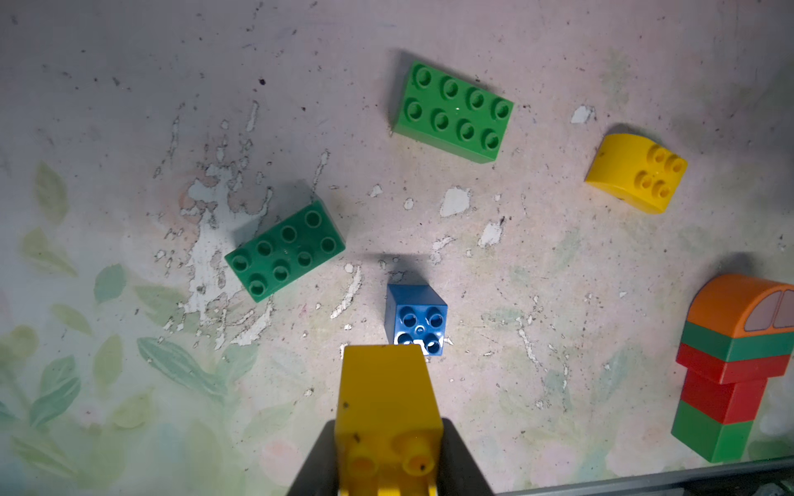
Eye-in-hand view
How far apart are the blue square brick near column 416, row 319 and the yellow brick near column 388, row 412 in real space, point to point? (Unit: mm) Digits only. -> 81
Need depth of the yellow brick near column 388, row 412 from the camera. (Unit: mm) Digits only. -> 83
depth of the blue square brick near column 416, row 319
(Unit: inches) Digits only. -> 6.4
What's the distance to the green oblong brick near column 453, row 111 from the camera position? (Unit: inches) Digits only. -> 6.2
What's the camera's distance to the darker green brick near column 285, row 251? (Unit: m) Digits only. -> 0.164
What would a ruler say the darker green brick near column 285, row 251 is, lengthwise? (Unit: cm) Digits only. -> 6.2
